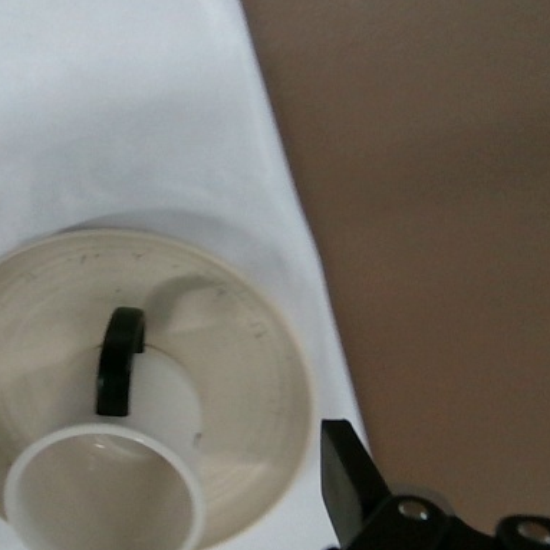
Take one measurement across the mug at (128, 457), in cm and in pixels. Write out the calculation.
Real span ≈ 8.2 cm
Endpoints: (60, 415), (205, 505)
Span in the image = √((205 - 60)² + (505 - 415)²) = 171 px
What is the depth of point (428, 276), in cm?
32.2
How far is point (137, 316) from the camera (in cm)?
29.2
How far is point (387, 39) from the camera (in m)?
0.284
